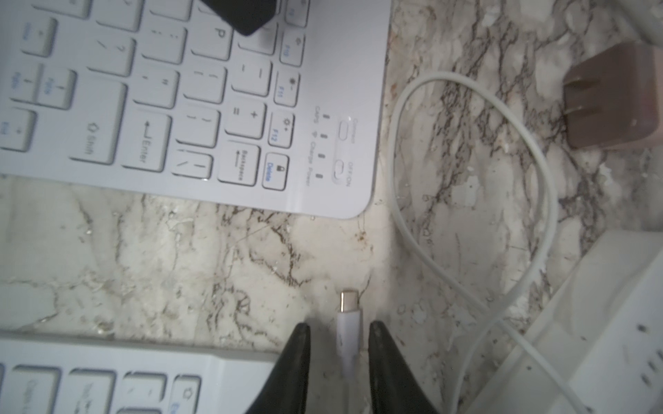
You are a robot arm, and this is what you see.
Question: how far to strafe and how far to raise or lower to aim at the white power strip at column 591, row 341
Answer in centimetres.
Answer: 11.0 right; 0.5 down

Question: Please say distance from gripper finger tip until the keyboard at column 251, row 107. Answer in centimetres.
Answer: 9.5

